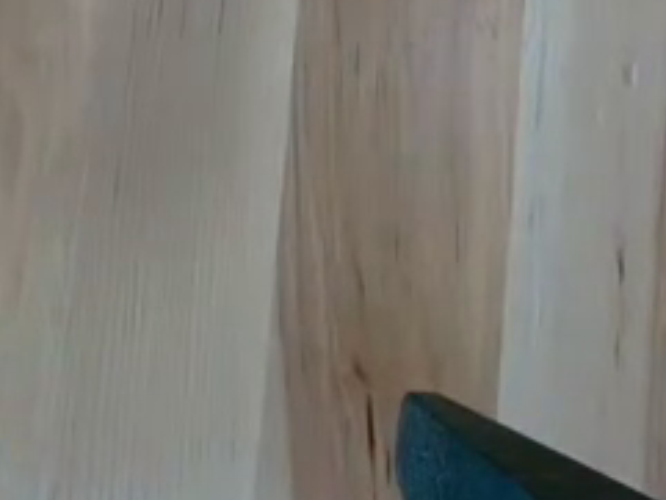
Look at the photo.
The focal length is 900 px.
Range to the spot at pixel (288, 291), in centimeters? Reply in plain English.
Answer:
The range from the camera to the spot at pixel (288, 291) is 18.3 centimeters.
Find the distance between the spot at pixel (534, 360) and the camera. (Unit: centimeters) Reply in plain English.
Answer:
From the lens, the spot at pixel (534, 360) is about 18.1 centimeters away.
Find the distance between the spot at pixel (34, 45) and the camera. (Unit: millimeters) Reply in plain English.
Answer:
Along the camera's viewing axis, the spot at pixel (34, 45) is 190 millimeters out.
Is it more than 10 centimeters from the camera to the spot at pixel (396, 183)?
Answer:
yep
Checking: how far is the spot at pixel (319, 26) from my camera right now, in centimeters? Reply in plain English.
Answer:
The range from the camera to the spot at pixel (319, 26) is 19.0 centimeters.
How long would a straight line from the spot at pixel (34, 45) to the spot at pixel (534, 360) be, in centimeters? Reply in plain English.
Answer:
The Euclidean distance from the spot at pixel (34, 45) to the spot at pixel (534, 360) measures 12.2 centimeters.
